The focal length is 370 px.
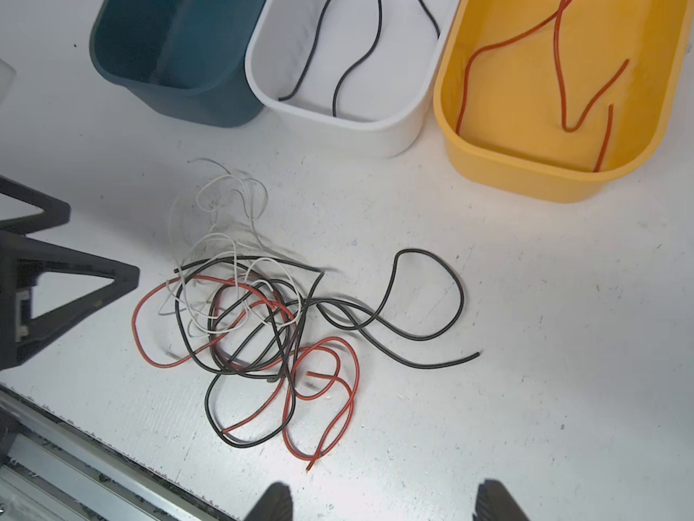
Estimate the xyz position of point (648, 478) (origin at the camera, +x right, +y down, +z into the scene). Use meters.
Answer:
(0.209, 0.141, 0.227)

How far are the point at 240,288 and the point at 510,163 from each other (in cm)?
25.7

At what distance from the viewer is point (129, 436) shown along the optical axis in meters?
0.348

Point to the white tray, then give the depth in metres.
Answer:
(410,119), 0.317 metres

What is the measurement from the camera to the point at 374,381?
0.305 meters

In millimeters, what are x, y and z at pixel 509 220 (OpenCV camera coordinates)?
(145, -32, 316)

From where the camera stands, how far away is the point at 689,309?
0.254 m

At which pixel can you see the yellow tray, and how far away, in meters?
(545, 181), 0.276 meters

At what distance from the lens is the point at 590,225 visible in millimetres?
296

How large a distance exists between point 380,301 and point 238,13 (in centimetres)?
37.6

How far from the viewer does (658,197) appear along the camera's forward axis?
290mm

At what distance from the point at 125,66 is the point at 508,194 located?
0.416 m

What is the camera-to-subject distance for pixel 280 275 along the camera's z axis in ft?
1.175

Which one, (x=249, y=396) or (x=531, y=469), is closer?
(x=531, y=469)

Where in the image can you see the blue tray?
(178,96)

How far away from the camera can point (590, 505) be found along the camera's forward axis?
0.232 m

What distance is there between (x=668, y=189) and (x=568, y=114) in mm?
102

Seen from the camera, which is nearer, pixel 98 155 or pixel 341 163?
pixel 341 163

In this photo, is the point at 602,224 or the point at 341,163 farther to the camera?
the point at 341,163

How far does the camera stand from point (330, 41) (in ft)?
1.382
